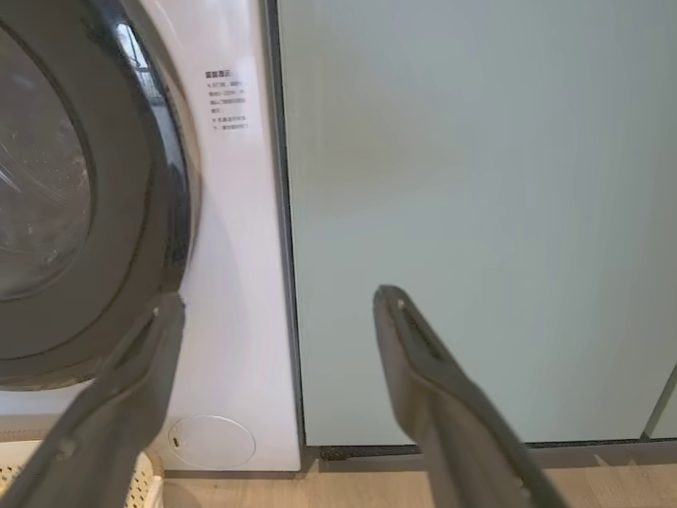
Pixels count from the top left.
camera range to the pale green cabinet at pixel (528, 187) (cm): 41.6
point (135, 410) camera range (cm): 7.4
camera depth of point (419, 386) (cm): 8.1
point (628, 4) distance from viewpoint (cm): 34.8
distant one of point (108, 233), point (586, 425): point (586, 425)
range to point (321, 170) (cm): 39.0
point (161, 53) z distance from camera (cm): 32.7
point (628, 4) → the pale green cabinet at pixel (528, 187) length (cm): 14.9
